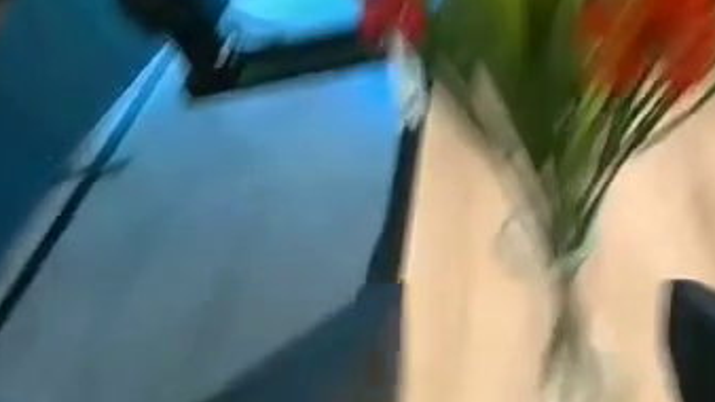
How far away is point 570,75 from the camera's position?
0.191 meters

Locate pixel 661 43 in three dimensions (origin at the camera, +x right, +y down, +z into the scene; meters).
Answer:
(0.080, -0.042, 0.171)

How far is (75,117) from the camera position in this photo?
278.6 centimetres

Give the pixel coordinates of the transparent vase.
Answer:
[572,364]

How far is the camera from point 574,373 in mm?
396

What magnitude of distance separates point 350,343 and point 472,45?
0.130 metres

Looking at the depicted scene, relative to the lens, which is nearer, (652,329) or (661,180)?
(652,329)

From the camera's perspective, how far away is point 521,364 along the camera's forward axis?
420 millimetres

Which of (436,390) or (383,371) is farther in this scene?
(436,390)

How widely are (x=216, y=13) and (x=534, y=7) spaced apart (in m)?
0.669

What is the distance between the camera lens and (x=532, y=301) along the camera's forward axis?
1.482 ft

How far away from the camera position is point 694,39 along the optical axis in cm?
16.6

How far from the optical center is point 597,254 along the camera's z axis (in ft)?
1.500

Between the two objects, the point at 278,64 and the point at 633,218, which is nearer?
the point at 633,218

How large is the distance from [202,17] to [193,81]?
89 millimetres

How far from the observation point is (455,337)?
45.7 cm

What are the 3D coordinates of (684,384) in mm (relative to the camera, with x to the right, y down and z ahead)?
(47, 26, 93)

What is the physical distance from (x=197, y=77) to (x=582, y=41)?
71.3cm
